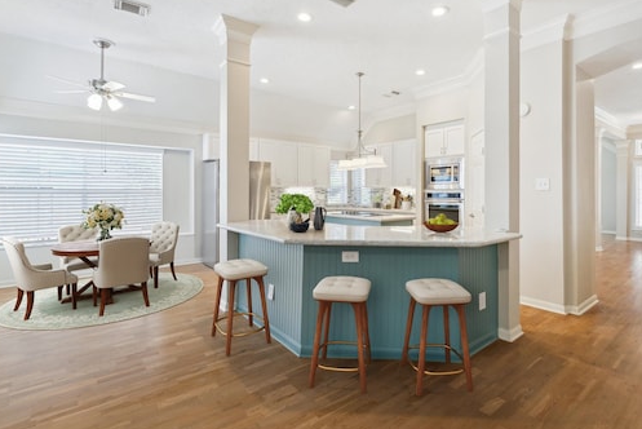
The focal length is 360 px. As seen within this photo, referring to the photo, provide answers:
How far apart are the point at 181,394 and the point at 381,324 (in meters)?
1.44

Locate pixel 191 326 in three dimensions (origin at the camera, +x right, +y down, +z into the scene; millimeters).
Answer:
(-1227, 1074, 3687)

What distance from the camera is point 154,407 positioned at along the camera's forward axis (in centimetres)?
233

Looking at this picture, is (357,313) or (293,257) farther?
(293,257)

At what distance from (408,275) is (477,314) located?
70 cm

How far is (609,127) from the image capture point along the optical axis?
734 cm

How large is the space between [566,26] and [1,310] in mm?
6654

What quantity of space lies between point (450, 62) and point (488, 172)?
93.3 inches

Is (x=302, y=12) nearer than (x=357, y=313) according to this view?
No

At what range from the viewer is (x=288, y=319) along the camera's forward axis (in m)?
3.09

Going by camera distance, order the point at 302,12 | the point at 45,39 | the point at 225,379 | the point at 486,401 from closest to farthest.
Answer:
the point at 486,401 → the point at 225,379 → the point at 302,12 → the point at 45,39

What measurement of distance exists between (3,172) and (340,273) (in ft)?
17.4

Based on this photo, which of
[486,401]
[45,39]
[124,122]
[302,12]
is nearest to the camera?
[486,401]

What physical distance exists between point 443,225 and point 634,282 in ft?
13.3

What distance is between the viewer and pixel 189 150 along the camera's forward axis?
260 inches

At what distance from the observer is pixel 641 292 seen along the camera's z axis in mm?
4228

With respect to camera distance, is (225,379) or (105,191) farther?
(105,191)

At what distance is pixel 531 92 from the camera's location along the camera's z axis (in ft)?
12.0

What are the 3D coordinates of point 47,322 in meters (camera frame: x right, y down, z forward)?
(-2.67, 1.05, 3.91)

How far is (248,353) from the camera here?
119 inches

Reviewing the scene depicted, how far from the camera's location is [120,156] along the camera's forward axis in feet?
20.5

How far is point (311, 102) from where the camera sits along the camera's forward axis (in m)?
6.97

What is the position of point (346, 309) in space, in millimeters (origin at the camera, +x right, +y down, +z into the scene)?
(220, 744, 2860)
